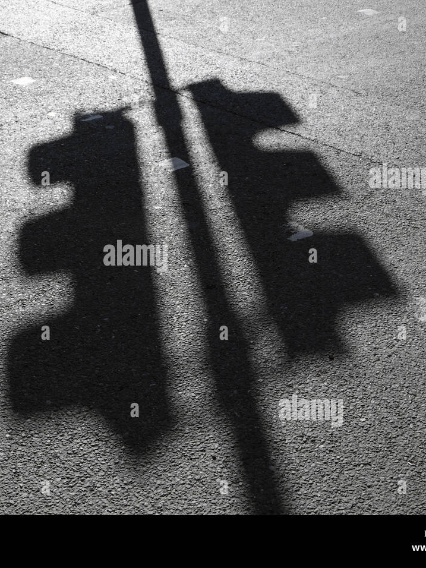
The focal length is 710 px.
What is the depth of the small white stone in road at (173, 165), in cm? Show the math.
Edge pixels: (160, 162), (189, 165)
Physical size ≈ 19.3 cm
Apparent size = √((189 - 160)² + (165 - 162)²) = 29 px
Depth = focal length · physical size / apparent size = 710 · 19.3 / 29 = 472.5 cm
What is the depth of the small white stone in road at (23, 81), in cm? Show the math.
Edge pixels: (12, 83), (34, 79)
Physical size ≈ 19.4 cm
Apparent size = √((34 - 12)² + (83 - 79)²) = 22 px
Depth = focal length · physical size / apparent size = 710 · 19.4 / 22 = 626.1 cm
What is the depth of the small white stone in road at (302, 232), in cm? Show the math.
Edge pixels: (290, 232), (312, 232)
Physical size ≈ 12.7 cm
Apparent size = 312 - 290 = 22 px
Depth = focal length · physical size / apparent size = 710 · 12.7 / 22 = 409.9 cm
